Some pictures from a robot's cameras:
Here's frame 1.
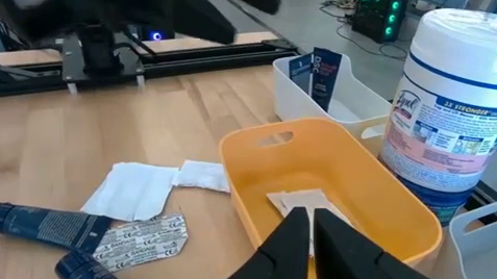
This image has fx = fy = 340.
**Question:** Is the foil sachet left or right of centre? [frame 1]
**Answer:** left

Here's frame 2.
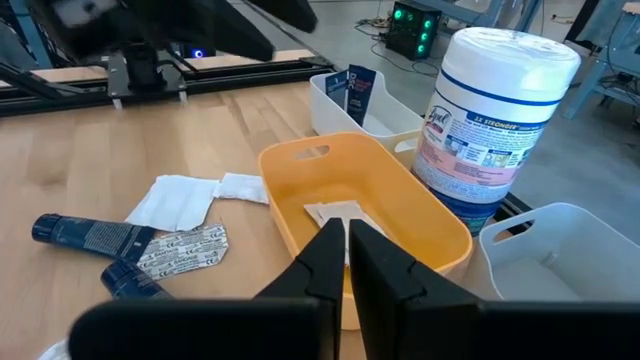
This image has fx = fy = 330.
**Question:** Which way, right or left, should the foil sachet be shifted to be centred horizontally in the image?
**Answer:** right

